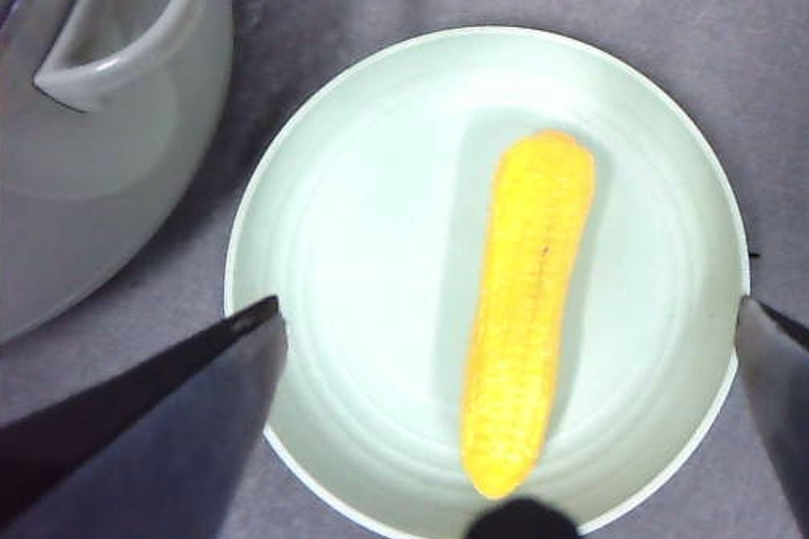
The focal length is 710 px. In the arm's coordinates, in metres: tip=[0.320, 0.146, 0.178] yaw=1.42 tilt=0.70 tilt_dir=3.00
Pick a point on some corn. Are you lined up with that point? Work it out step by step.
Corn: pixel (530, 306)
Going straight down, the gripper lands at: (511, 364)
Gap right in the picture ≈ 0.006 m
Gap up in the picture ≈ 0.020 m
Picture right, in the arm's axes = (cos(yaw), sin(yaw)) = (cos(1.42), sin(1.42)) = (0.150, 0.989)
Picture up, in the arm's axes = (-sin(yaw), cos(yaw)) = (-0.989, 0.150)
Move = gap right × picture right + gap up × picture up = 0.006 × (0.150, 0.989) + 0.020 × (-0.989, 0.150) = (-0.019, 0.009) m
Goal = tip + move = (0.320, 0.146) + (-0.019, 0.009) = (0.301, 0.155) m
Distance to move = √((-0.019)² + 0.009²) = 0.021 m
Lined up (within 0.02 m)? 0.021 ≥ 0.02, so no
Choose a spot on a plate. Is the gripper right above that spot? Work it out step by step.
Plate: pixel (358, 196)
Going straight down, the gripper lands at: (511, 364)
Gap right in the picture ≈ -0.065 m
Gap up in the picture ≈ 0.071 m
Picture right, in the arm's axes = (cos(yaw), sin(yaw)) = (cos(1.42), sin(1.42)) = (0.150, 0.989)
Picture up, in the arm's axes = (-sin(yaw), cos(yaw)) = (-0.989, 0.150)
Move = gap right × picture right + gap up × picture up = -0.065 × (0.150, 0.989) + 0.071 × (-0.989, 0.150) = (-0.080, -0.054) m
Goal = tip + move = (0.320, 0.146) + (-0.080, -0.054) = (0.240, 0.092) m
Distance to move = √((-0.080)² + (-0.054)²) = 0.097 m
Lined up (within 0.02 m)? 0.097 ≥ 0.02, so no
